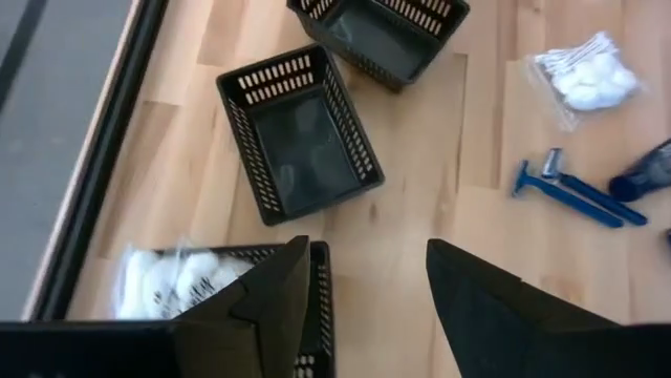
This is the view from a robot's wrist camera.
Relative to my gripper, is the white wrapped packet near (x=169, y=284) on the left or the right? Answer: The answer is left.
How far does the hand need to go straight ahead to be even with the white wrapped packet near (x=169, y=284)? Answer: About 12.0 cm, forward only.
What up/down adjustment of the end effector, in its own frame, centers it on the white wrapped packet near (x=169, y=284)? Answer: The gripper should go 9.8 cm down.
